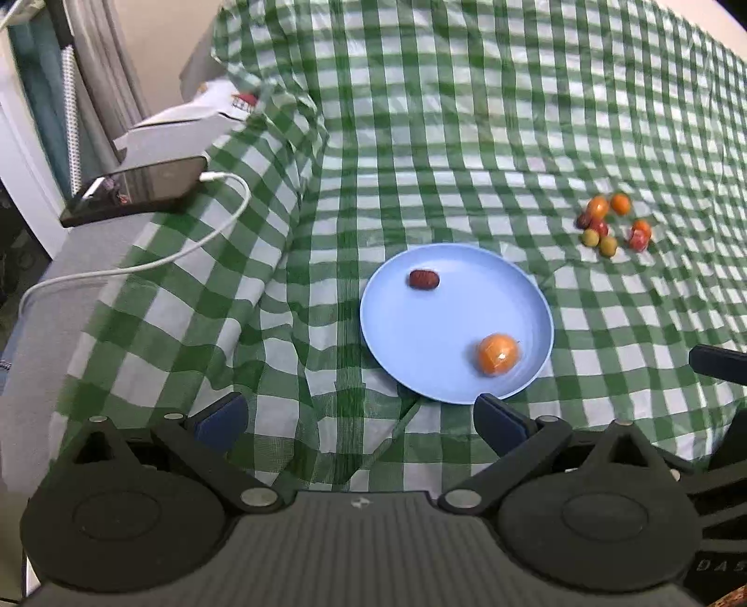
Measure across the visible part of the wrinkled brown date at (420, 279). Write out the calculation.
Actual size ≈ 3.4 cm
Endpoints: (408, 279), (439, 279)
Apparent size = 439 - 408 = 31 px
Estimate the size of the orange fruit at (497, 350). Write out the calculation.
Actual size ≈ 3.7 cm
Endpoints: (496, 333), (500, 374)
Apparent size = sqrt((500 - 496)^2 + (374 - 333)^2) = 41 px
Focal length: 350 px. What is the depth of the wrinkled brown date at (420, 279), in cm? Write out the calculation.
Distance = focal length * actual size / apparent size = 350 * 3.4 / 31 = 38.4 cm
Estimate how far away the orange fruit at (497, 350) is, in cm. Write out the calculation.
Distance = focal length * actual size / apparent size = 350 * 3.7 / 41 = 31.6 cm
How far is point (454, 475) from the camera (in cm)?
25.6
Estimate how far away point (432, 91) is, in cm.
51.0
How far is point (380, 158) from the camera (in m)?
0.556
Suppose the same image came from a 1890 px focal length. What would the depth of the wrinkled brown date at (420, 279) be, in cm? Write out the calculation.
Distance = focal length * actual size / apparent size = 1890 * 3.4 / 31 = 207.3 cm
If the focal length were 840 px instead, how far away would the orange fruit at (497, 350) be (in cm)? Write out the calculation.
Distance = focal length * actual size / apparent size = 840 * 3.7 / 41 = 75.8 cm
